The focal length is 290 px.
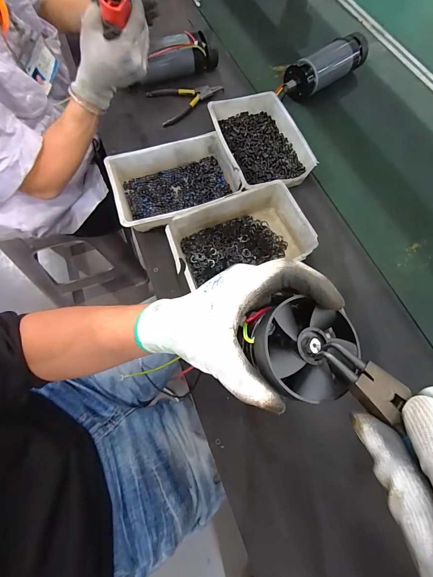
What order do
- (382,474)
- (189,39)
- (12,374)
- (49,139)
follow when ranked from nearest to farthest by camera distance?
(382,474)
(12,374)
(49,139)
(189,39)

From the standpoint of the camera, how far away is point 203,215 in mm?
447

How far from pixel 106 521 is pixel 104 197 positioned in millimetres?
610

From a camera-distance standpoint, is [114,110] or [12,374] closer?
[12,374]

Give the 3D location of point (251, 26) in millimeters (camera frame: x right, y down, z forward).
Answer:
(103, -764, 766)

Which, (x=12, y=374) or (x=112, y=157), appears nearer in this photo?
(x=12, y=374)

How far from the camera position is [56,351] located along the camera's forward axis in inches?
12.92

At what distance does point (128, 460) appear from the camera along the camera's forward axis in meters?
0.475

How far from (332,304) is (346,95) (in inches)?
26.30

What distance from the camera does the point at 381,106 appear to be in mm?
608

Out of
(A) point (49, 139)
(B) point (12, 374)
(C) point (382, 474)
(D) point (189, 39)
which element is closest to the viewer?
(C) point (382, 474)

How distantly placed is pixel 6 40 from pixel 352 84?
699 millimetres

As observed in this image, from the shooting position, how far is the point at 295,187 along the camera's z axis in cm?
51.5

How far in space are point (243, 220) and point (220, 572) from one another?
1.189 m

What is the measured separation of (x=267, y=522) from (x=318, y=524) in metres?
0.061

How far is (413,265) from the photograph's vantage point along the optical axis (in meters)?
0.472

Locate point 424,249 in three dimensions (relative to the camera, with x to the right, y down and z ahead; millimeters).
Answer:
(366, -71, 483)

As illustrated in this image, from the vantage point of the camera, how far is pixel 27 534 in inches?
11.38

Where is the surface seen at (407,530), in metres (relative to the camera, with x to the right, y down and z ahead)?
(0.091, 0.114, 0.142)

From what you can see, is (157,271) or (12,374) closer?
(12,374)

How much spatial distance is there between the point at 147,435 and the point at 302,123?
0.689 meters

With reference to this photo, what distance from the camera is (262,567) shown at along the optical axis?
354 millimetres

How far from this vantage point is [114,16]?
34.6 centimetres
